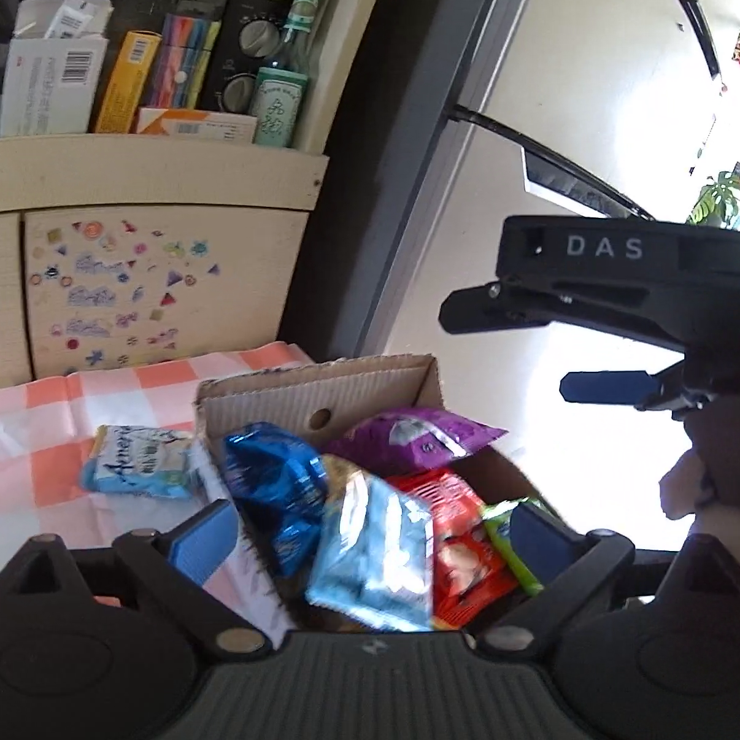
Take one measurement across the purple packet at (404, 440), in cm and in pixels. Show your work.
True size ≈ 11.9 cm
Endpoints: (331, 453), (490, 426)
Size in the image = sqrt((490 - 331)^2 + (453 - 426)^2) = 161 px
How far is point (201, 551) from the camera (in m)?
0.113
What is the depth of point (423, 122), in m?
0.381
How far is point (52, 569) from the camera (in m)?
0.072
